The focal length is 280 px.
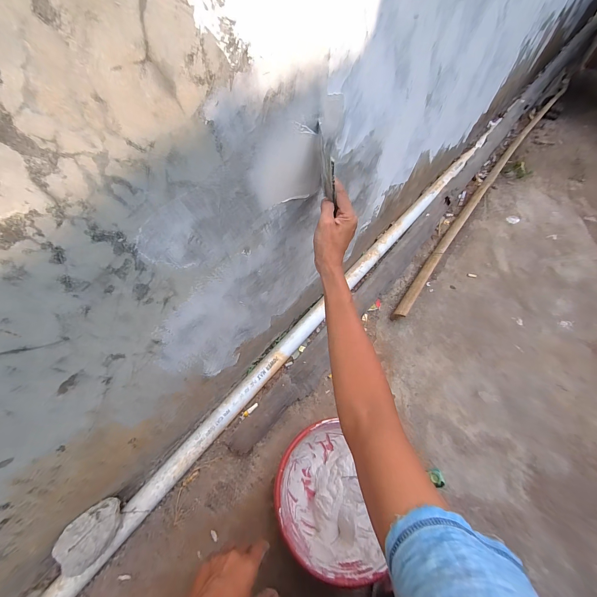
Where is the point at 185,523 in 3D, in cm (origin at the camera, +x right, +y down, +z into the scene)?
(-23.6, 46.7, 58.4)

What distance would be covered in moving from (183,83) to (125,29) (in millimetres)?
50

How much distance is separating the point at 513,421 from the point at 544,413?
8.7 centimetres

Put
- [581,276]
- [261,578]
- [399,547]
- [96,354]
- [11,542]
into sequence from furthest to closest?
[581,276] > [261,578] > [11,542] > [96,354] > [399,547]

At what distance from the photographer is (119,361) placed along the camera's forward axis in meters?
0.363

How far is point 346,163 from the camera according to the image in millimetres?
514

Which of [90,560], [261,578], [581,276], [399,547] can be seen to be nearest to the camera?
[399,547]

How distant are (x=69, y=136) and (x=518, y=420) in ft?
3.140

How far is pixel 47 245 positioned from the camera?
22.9 centimetres

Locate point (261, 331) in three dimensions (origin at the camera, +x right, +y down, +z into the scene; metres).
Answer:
(-0.085, 0.076, 0.647)

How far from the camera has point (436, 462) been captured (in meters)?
0.639

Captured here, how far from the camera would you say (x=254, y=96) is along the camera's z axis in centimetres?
29.6

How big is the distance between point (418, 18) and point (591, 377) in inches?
36.60

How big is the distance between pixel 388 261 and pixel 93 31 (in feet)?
2.722

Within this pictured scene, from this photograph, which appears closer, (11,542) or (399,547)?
(399,547)

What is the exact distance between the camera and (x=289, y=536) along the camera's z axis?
503mm

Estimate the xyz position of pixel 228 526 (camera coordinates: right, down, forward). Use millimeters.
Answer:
(-146, 473, 581)

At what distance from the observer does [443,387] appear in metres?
0.730

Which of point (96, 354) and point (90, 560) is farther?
point (90, 560)

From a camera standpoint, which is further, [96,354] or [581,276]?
[581,276]

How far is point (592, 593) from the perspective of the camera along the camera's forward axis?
533 mm

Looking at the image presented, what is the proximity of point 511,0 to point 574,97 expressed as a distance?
1140 mm

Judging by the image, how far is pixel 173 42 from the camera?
8.55 inches
